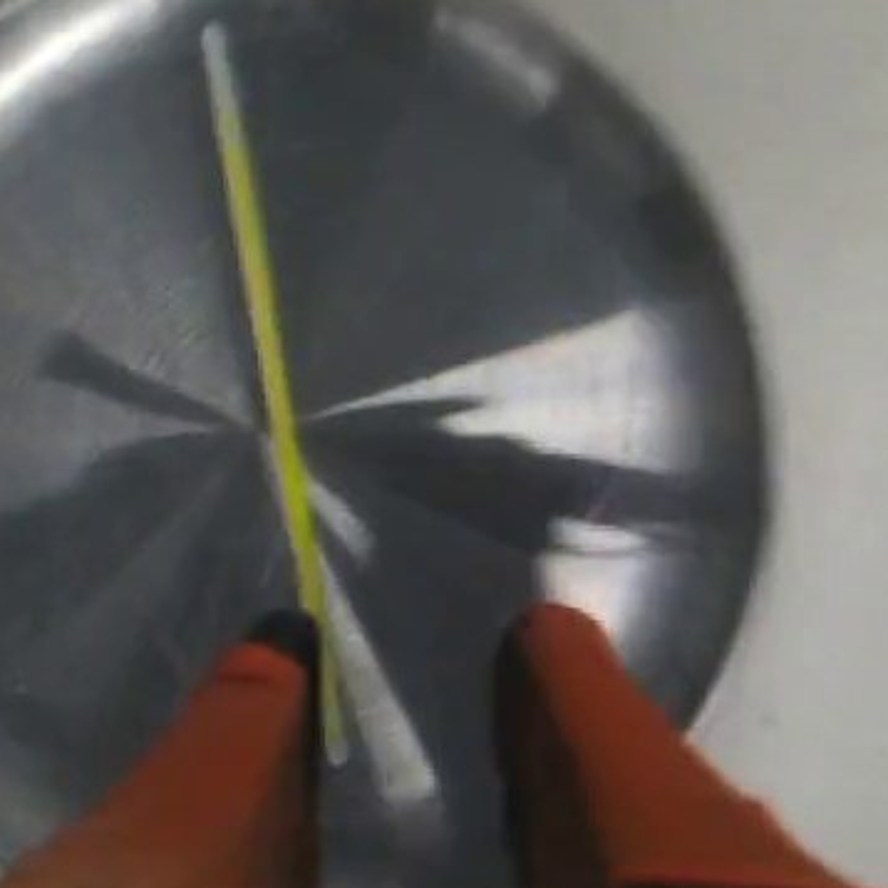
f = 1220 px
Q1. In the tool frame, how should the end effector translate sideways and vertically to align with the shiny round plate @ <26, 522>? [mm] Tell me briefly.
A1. Move 101 mm left and 76 mm down.

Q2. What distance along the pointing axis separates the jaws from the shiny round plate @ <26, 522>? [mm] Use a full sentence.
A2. The fingertips would draw even with the shiny round plate @ <26, 522> after a forward move of 189 mm.

